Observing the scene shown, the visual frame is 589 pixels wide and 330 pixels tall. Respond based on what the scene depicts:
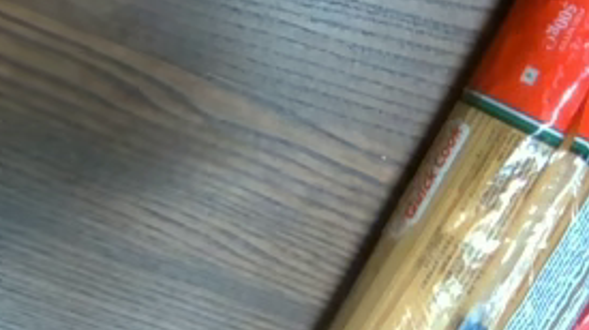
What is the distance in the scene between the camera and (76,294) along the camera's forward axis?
0.275 meters

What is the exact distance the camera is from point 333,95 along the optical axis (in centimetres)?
27.3

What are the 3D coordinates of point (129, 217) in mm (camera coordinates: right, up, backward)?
(-65, -20, -270)

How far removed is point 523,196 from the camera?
0.868 ft

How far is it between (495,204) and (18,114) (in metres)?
0.179

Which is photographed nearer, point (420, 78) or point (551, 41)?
point (551, 41)

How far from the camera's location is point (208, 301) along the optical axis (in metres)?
0.288

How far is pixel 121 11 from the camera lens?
0.806 ft

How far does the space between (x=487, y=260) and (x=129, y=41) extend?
154 mm

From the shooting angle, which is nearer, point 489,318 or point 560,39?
point 560,39

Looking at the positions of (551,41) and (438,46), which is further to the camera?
(438,46)

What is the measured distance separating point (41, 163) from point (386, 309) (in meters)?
0.143

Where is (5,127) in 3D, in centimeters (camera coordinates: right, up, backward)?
(-10.8, 1.4, -24.9)

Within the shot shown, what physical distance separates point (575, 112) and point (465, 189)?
4.7 cm

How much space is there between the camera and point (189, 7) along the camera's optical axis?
0.251m

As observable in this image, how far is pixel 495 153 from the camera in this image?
0.263 metres

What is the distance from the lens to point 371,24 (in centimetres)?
26.8

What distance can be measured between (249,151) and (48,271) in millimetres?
92

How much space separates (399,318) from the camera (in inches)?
10.85

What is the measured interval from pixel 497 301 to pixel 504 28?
0.332ft

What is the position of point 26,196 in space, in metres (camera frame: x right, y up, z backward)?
(-0.103, -0.012, -0.259)
